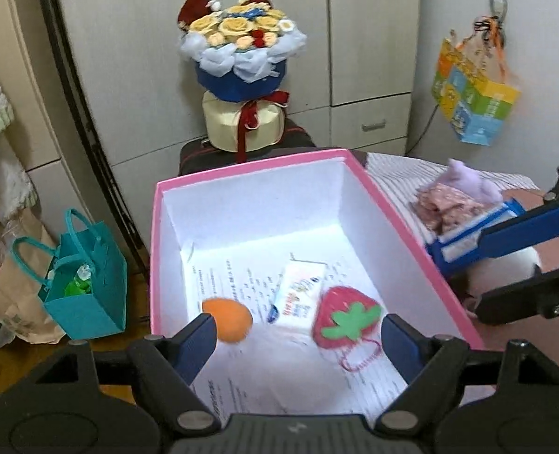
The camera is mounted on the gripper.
In camera coordinates, the surface at <139, 294> has a depth of 114.5 cm.
The camera sees the surface at <107, 222> at a depth of 114.3 cm.
The camera sees the surface at <491, 433> at a depth of 4.7 cm.
The surface at <457, 206> is at a depth of 36.0 cm.
From the camera's viewpoint, the closer of the surface at <271, 110> and the surface at <311, 207> is the surface at <311, 207>.
Judging by eye, the surface at <312, 240> is 41.2 cm from the camera.
Going straight from the surface at <271, 110> to the surface at <139, 294> covers 78.4 cm.
